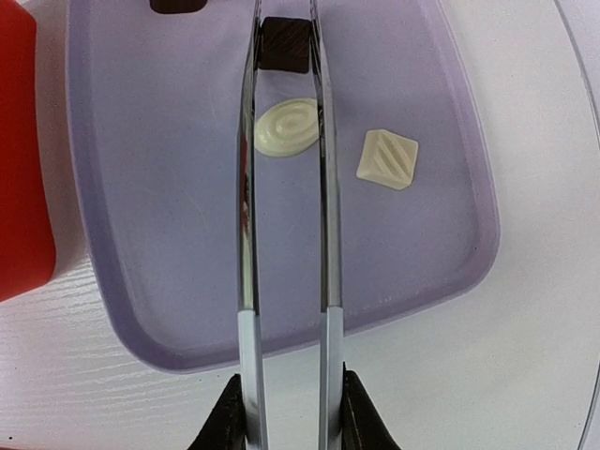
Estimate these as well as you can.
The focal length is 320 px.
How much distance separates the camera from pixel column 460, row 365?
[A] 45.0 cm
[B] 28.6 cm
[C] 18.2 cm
[C] 18.2 cm
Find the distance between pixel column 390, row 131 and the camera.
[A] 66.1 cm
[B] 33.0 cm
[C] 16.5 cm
[C] 16.5 cm
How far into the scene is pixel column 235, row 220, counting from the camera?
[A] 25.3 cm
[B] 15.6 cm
[B] 15.6 cm
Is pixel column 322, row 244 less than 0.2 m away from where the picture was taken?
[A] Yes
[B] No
[A] Yes
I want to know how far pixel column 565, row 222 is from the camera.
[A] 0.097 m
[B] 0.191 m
[B] 0.191 m
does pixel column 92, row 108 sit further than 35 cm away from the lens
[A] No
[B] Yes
[A] No
